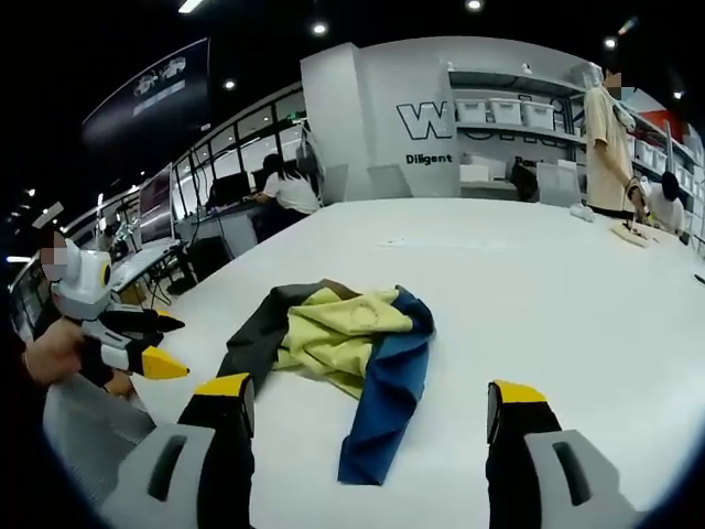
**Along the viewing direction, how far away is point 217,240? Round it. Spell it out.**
Two hundred twelve centimetres.

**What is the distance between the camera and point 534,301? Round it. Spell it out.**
Twenty-nine centimetres.

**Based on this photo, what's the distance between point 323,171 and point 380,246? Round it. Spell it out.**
Two hundred twenty-one centimetres.

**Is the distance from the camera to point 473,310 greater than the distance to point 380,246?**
No.

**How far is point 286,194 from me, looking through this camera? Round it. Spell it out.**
One hundred eighty-four centimetres.

